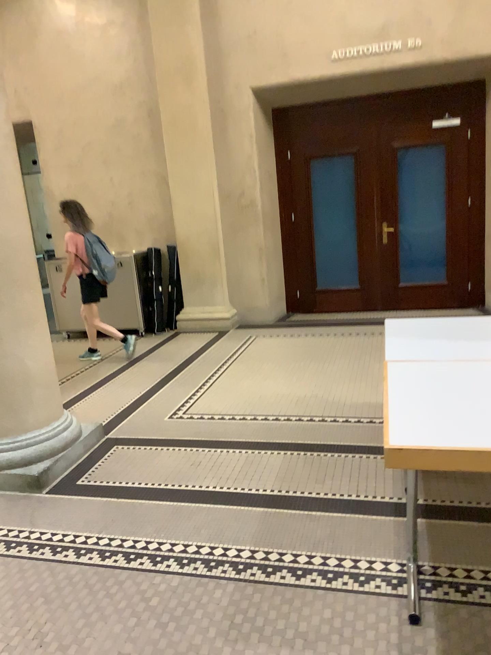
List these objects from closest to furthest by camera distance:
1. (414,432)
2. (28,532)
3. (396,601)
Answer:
1. (414,432)
2. (396,601)
3. (28,532)

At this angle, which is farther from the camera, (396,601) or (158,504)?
(158,504)

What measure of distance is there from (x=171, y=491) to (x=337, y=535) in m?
0.95

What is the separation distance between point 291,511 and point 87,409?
2166 mm

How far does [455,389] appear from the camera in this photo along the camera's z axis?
6.61 ft

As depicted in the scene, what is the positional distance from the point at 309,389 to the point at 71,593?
2505 millimetres

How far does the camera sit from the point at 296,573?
2.20 meters

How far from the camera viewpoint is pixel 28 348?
315 cm

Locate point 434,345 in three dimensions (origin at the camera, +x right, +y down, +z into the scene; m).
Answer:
(0.91, 0.12, 2.59)

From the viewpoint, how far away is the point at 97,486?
3.03 metres

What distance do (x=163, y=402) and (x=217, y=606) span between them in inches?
92.2

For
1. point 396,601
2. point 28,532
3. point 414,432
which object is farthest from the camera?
point 28,532

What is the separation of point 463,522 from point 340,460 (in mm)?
818

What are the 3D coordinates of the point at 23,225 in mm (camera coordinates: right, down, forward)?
(-1266, -544, 3104)

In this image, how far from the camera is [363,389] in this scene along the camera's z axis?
419 centimetres

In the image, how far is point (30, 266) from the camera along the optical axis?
3129mm

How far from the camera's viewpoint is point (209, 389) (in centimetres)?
452

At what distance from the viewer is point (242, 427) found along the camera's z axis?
372 centimetres

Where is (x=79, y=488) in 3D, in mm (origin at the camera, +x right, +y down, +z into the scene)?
(-918, 936, 3018)

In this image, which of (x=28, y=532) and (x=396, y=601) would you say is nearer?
(x=396, y=601)

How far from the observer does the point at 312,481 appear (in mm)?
2900

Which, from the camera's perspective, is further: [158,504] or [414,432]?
[158,504]

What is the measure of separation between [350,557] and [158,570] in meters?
0.81
